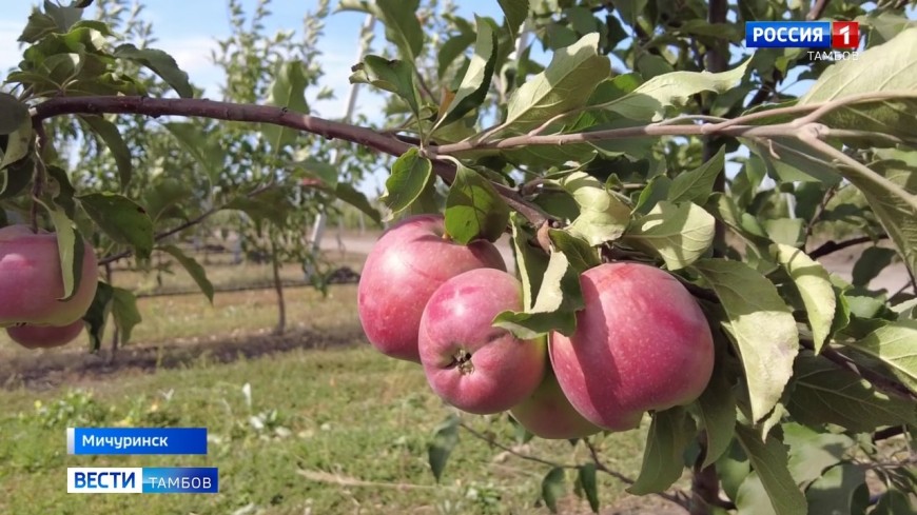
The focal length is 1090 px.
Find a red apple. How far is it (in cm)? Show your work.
Location: (633, 345)
Endpoints: (591, 421), (671, 276)
Size in pixels = sqrt((671 - 591)**2 + (421 - 276)**2) = 166 px
True size ~ 7.9 cm
Distance = focal length * true size / size in pixels = 1090 * 7.9 / 166 = 51.9 cm
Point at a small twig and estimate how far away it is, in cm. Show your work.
Location: (261, 117)
Endpoints: (38, 104), (544, 214)
Size in pixels = sqrt((544 - 38)**2 + (214 - 104)**2) = 518 px
True size ~ 29.8 cm
Distance = focal length * true size / size in pixels = 1090 * 29.8 / 518 = 62.7 cm
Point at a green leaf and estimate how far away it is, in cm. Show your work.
Location: (755, 329)
Endpoints: (732, 261), (778, 400)
Size in pixels = sqrt((778 - 732)**2 + (400 - 261)**2) = 146 px
True size ~ 6.9 cm
Distance = focal length * true size / size in pixels = 1090 * 6.9 / 146 = 51.5 cm
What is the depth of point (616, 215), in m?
0.534
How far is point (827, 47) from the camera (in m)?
0.886
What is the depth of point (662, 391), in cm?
51.8
